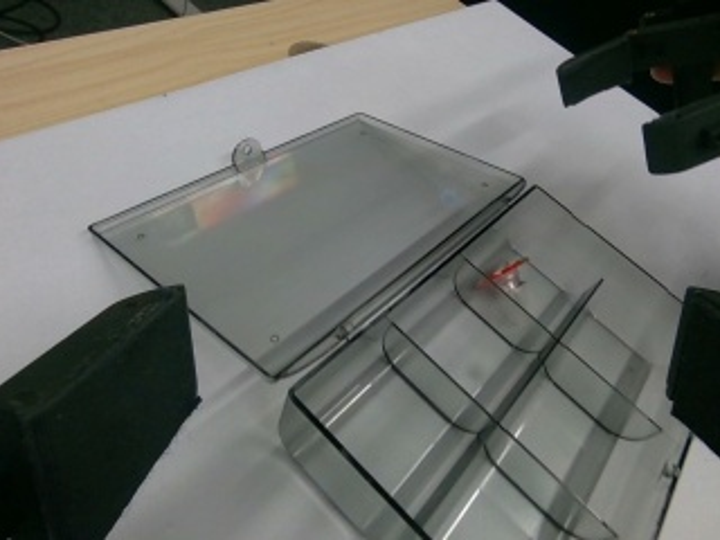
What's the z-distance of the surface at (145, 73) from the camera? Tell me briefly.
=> Depth: 33.4 centimetres.
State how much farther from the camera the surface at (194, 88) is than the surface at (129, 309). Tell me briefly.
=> by 22.7 centimetres
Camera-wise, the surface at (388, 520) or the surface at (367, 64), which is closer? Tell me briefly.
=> It's the surface at (388, 520).
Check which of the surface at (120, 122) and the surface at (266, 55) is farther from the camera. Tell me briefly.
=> I'd go with the surface at (266, 55).
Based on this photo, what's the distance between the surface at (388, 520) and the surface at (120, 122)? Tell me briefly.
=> Approximately 24.1 centimetres.
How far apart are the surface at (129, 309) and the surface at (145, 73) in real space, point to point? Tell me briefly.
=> It comes to 31.2 centimetres.
